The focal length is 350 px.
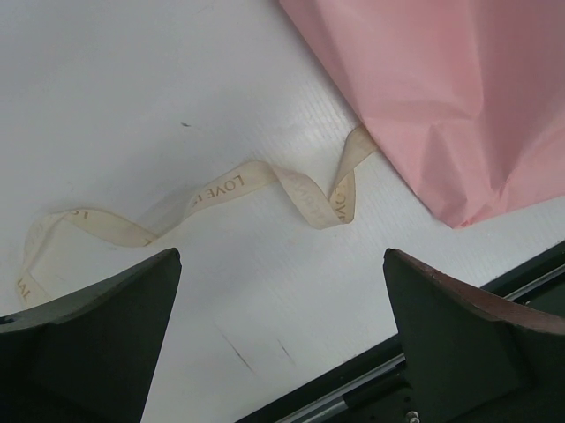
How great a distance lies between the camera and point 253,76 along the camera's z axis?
0.275 metres

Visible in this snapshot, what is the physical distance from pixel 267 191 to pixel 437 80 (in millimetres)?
165

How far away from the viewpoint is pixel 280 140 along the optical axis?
28.8cm

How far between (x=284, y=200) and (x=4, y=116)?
0.236 metres

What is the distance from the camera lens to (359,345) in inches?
13.28

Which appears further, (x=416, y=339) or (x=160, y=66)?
(x=160, y=66)

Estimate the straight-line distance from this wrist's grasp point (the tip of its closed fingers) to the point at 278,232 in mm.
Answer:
157

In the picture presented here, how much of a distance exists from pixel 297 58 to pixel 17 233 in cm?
28.3

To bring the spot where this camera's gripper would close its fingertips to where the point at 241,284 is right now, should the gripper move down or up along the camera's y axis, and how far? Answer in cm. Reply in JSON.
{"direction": "down", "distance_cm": 4.4}

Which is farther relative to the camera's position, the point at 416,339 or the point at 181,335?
the point at 181,335

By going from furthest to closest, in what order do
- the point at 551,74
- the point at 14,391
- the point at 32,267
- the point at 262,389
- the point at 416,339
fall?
the point at 262,389
the point at 32,267
the point at 551,74
the point at 416,339
the point at 14,391

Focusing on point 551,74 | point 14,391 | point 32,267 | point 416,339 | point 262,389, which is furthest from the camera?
point 262,389

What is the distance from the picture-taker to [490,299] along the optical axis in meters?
0.090

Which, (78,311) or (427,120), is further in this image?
(427,120)

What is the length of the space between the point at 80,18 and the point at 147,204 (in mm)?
150

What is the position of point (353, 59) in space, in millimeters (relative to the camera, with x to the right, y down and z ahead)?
(52, -119, 260)

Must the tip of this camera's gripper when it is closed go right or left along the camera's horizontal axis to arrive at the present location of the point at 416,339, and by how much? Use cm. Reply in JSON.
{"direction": "right", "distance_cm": 4.5}

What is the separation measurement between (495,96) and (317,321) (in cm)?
24.8

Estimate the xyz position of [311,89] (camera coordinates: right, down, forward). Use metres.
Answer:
(0.021, -0.103, 0.279)

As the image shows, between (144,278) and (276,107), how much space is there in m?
0.206

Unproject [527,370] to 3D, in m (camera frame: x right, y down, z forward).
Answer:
(0.043, 0.027, 0.061)

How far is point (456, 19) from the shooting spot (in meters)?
0.265

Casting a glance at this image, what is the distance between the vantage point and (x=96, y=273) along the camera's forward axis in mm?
311

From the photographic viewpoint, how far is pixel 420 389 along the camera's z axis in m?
0.111

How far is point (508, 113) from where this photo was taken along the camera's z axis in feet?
0.916

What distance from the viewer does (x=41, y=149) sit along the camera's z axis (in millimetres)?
283

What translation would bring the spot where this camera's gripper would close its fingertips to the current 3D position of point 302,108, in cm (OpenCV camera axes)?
(1.6, -10.6, 13.3)
